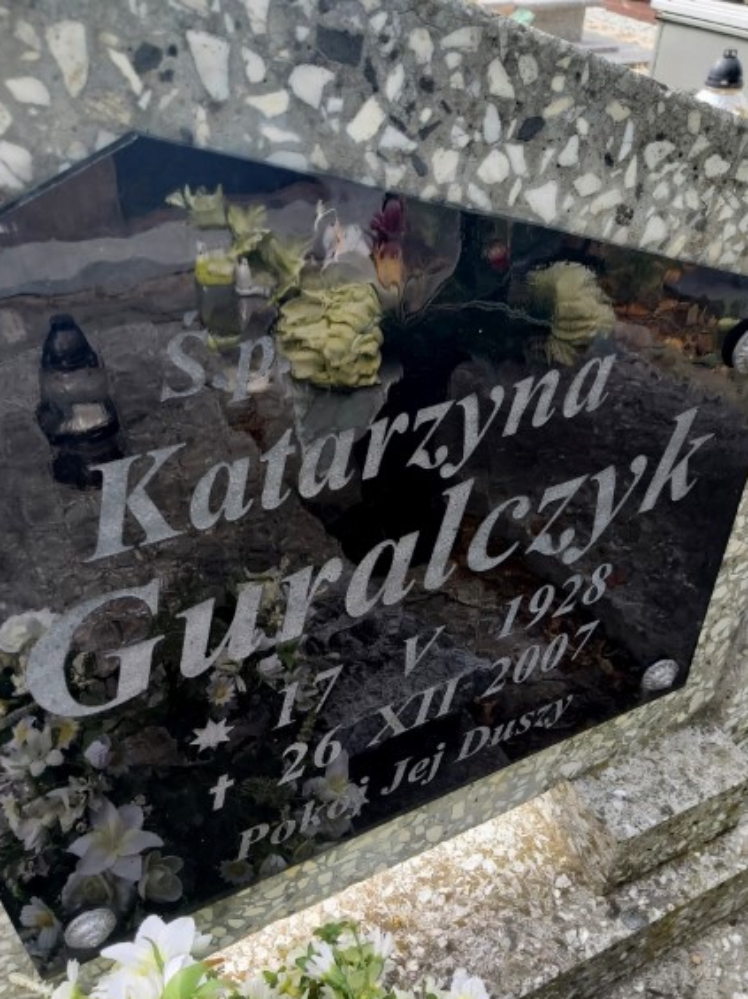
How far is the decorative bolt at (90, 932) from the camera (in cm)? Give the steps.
Edges: (65, 929), (114, 929)
Actual size: about 2.8 cm
Size in pixels = 114 - 65 = 49 px
Focal length: about 850 px
Distance from the camera = focal length * actual size / size in pixels = 850 * 2.8 / 49 = 48.6 cm
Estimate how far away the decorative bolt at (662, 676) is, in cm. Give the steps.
Edges: (642, 676), (677, 676)
Actual size: about 2.6 cm
Size in pixels = 677 - 642 = 35 px
Distance from the camera = focal length * actual size / size in pixels = 850 * 2.6 / 35 = 63.1 cm
